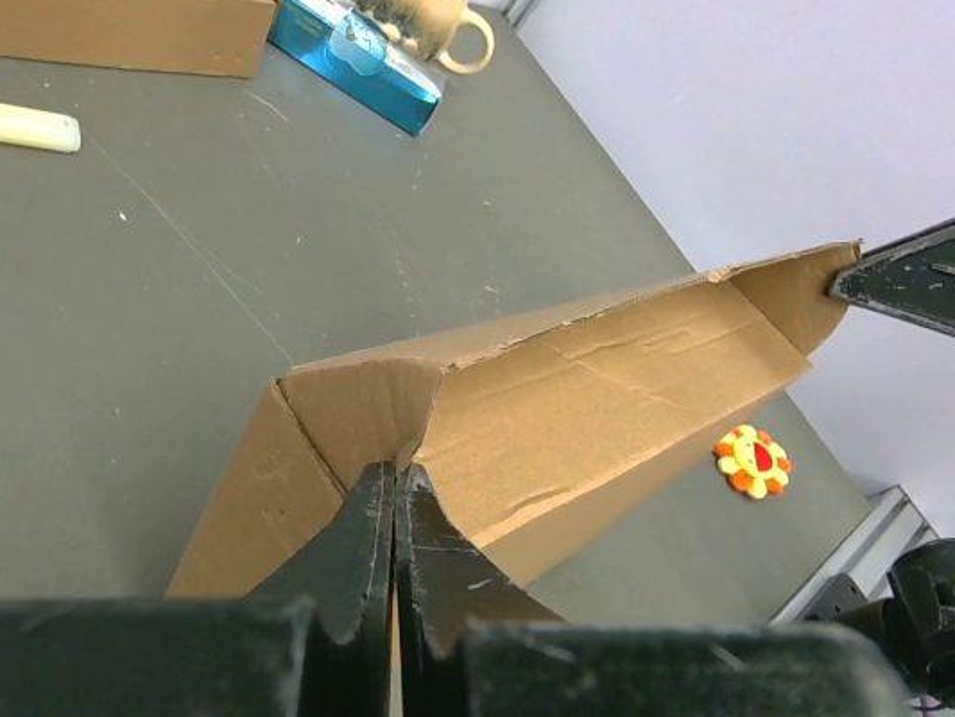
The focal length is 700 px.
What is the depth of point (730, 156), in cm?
75.3
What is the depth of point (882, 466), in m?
0.718
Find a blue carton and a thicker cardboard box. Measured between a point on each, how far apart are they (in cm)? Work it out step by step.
Blue carton: at (319, 27), depth ≈ 56.6 cm
Thicker cardboard box: at (547, 418), depth ≈ 21.1 cm
Gap in the image plane ≈ 32.2 cm
Depth gap = 56.6 - 21.1 = 35.5 cm
Distance = sqrt(gap in the image plane^2 + depth gap^2) = sqrt(32.2^2 + 35.5^2) = 47.9 cm
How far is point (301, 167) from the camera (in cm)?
51.0
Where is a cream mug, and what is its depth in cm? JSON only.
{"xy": [414, 0], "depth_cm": 58.3}
